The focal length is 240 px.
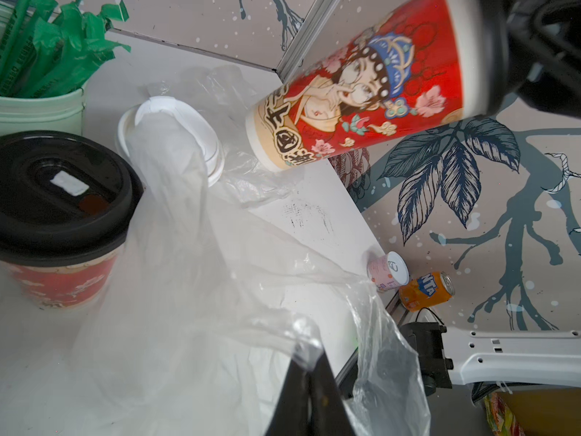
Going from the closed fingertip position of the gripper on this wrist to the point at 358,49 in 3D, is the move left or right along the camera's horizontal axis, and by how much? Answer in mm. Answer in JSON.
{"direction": "right", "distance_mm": 34}

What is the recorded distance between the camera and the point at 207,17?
1.916ft

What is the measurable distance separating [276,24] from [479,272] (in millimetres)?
806

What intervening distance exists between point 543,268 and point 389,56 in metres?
0.608

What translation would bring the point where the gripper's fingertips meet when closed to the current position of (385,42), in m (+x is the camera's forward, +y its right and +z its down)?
(0.033, 0.046, -0.138)

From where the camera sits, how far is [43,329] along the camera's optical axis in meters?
0.257

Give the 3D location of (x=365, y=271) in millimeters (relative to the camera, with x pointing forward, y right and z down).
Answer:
(578, 183, 120)

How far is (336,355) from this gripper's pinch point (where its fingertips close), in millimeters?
385

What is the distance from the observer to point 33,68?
19.5 centimetres

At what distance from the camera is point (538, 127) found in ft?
1.379

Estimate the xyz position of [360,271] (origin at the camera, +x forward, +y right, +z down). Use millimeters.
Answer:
(567, 167, 117)

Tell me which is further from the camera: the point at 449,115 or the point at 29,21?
the point at 29,21

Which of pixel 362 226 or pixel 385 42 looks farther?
pixel 362 226

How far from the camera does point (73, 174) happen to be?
0.165 metres

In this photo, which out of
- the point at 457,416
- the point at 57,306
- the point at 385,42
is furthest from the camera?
the point at 457,416

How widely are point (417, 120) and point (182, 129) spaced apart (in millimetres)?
184

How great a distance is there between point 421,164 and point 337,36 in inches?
16.26

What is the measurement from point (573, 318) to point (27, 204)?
80.8 centimetres

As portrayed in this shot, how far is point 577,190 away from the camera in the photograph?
1.338 ft

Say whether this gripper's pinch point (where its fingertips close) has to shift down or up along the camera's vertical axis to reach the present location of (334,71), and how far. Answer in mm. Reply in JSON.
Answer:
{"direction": "up", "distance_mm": 135}

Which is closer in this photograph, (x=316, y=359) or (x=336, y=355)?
(x=316, y=359)

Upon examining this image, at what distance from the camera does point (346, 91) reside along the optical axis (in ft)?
0.489

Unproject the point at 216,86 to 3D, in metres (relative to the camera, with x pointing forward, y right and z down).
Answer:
(0.491, -0.143, -0.244)

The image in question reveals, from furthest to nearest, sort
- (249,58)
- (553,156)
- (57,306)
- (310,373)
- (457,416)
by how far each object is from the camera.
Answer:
(249,58) → (457,416) → (553,156) → (57,306) → (310,373)

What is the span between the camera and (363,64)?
0.138m

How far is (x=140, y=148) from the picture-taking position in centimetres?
19.8

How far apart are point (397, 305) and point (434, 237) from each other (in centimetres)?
18.8
